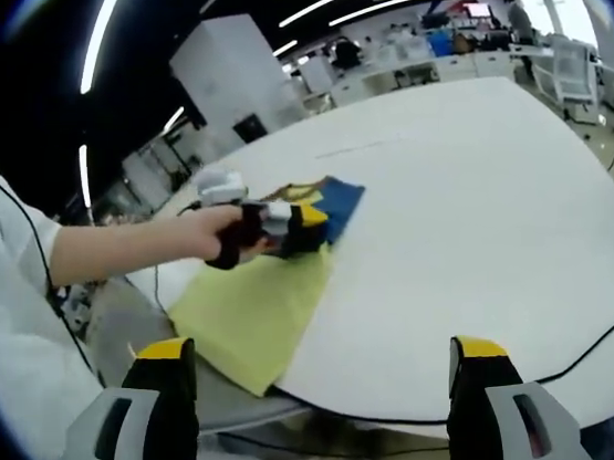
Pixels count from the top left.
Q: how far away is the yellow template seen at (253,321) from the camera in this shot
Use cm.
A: 31.9 cm
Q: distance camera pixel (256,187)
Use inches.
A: 29.7 in
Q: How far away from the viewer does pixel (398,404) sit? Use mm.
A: 154 mm
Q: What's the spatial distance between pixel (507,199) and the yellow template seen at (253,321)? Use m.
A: 0.407 m
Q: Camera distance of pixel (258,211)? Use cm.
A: 30.4 cm
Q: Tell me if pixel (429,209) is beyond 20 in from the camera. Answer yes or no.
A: No
